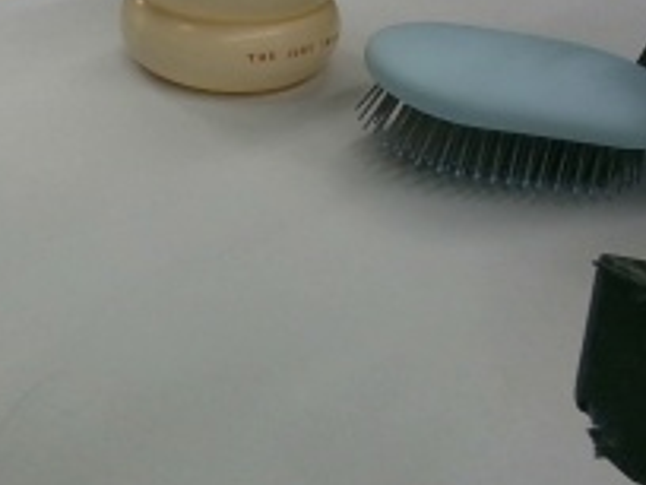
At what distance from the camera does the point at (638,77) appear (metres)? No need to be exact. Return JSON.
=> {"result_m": 0.27}
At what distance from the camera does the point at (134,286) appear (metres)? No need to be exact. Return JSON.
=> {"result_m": 0.20}
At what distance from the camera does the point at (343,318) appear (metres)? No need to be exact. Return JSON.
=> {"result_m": 0.21}
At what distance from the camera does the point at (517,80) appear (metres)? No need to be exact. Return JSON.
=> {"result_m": 0.26}
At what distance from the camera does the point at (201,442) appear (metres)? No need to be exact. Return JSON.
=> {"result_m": 0.16}
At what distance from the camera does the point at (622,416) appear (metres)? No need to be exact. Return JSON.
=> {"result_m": 0.10}
